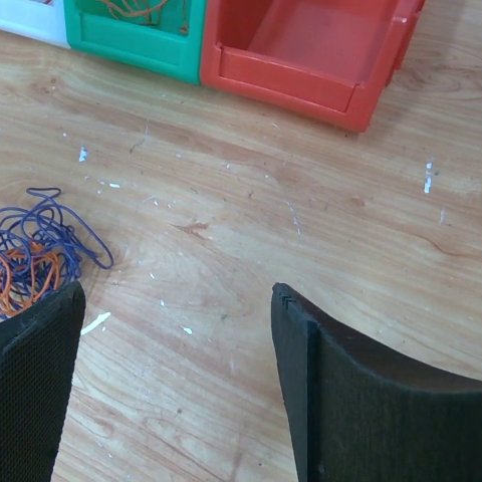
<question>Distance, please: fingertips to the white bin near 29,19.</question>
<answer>approx 31.6 centimeters</answer>
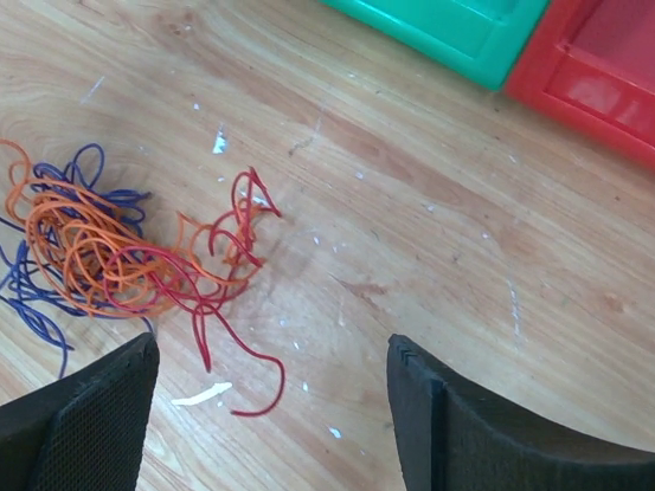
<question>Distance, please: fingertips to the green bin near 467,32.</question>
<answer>approx 16.9 centimeters</answer>
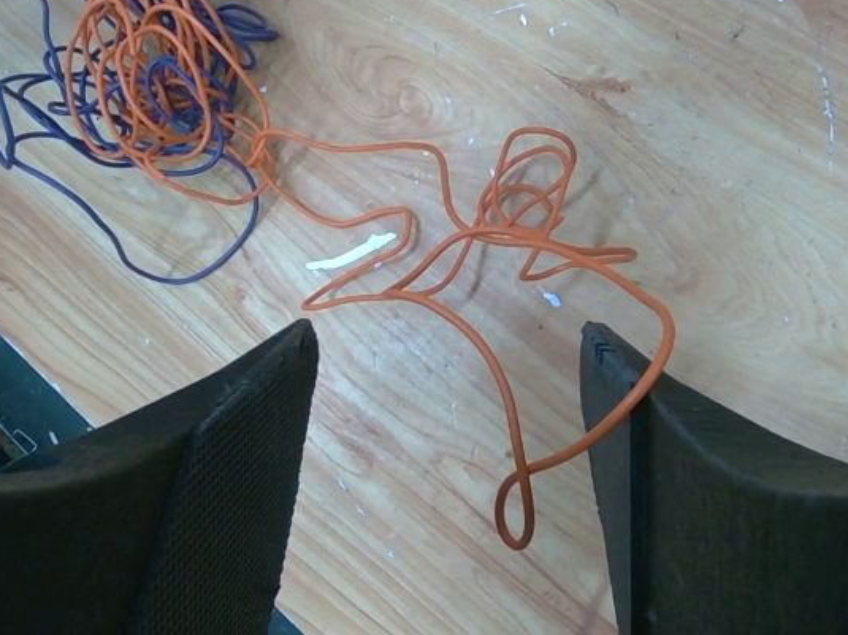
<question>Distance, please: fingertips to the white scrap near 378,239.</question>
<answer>approx 9.4 centimeters</answer>
